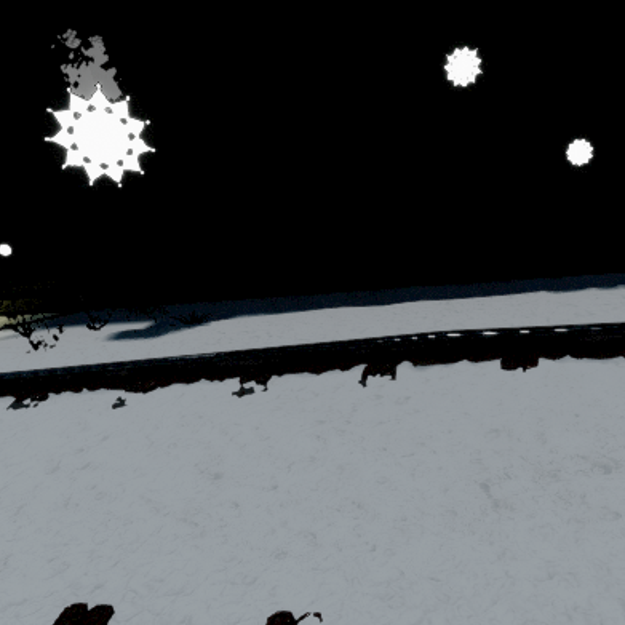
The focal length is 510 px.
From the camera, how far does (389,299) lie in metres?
5.05

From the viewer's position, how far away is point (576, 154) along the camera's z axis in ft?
6.47

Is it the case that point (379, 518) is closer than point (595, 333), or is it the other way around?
point (379, 518)

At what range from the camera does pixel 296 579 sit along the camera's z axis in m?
1.85

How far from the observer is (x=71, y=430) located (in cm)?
341

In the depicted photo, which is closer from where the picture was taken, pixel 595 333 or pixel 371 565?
pixel 371 565

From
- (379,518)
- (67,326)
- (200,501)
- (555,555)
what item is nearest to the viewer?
(555,555)

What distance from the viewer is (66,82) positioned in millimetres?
6021

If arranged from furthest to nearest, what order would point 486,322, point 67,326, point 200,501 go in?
point 67,326 > point 486,322 > point 200,501

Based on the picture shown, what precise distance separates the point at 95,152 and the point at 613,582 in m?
1.96

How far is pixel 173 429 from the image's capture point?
3.15 meters

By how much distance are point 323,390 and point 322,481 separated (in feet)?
2.81

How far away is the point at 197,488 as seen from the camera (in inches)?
99.2

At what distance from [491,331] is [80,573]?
2.41m

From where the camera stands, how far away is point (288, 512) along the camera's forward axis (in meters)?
2.23

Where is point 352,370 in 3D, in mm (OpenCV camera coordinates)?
(276, 388, 3314)

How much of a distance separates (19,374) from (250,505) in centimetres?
255

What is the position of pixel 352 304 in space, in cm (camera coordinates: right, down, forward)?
(43, -6, 517)

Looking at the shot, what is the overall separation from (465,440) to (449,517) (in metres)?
0.53

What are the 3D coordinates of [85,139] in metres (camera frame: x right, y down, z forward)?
(-0.50, -0.38, 1.25)

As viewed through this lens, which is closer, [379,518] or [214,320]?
[379,518]

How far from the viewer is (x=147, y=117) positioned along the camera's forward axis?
6.27m

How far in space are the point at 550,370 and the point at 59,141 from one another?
257cm
